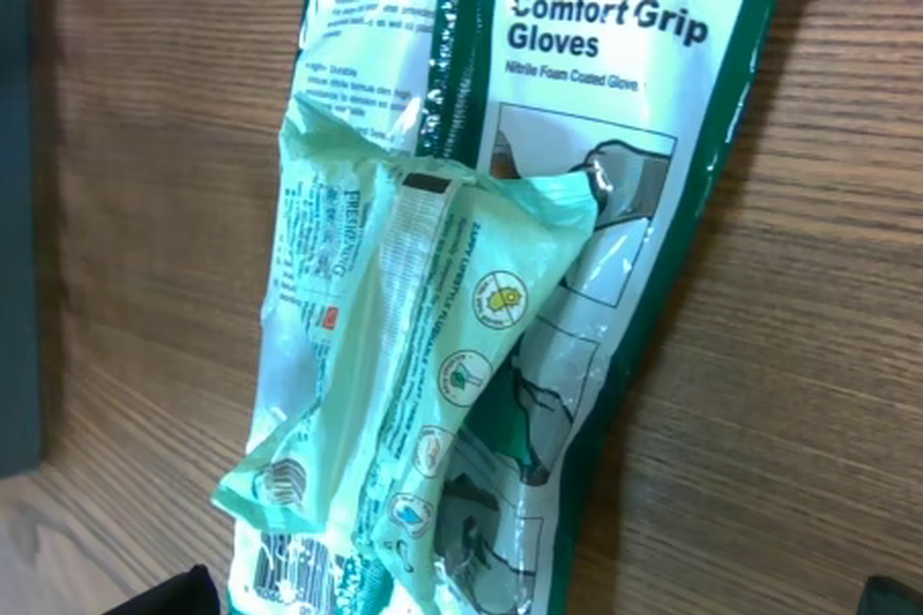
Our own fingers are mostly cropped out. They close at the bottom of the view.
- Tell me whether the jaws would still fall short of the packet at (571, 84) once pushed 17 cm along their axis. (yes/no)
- no
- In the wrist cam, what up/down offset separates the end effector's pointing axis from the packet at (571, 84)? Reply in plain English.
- About 6.7 cm up.
